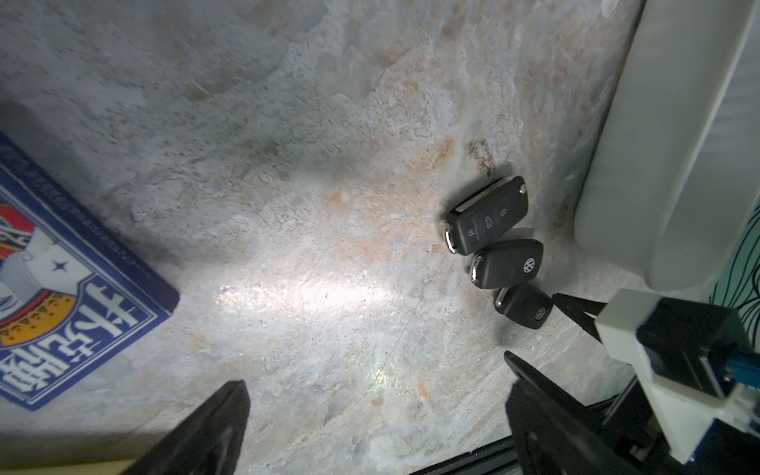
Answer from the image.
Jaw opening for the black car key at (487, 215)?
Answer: It measures about 3.4 cm.
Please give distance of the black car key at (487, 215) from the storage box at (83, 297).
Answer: 20.0 cm
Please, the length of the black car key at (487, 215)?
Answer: around 6.5 cm
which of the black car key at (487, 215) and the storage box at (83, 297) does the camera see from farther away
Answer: I'd go with the black car key.
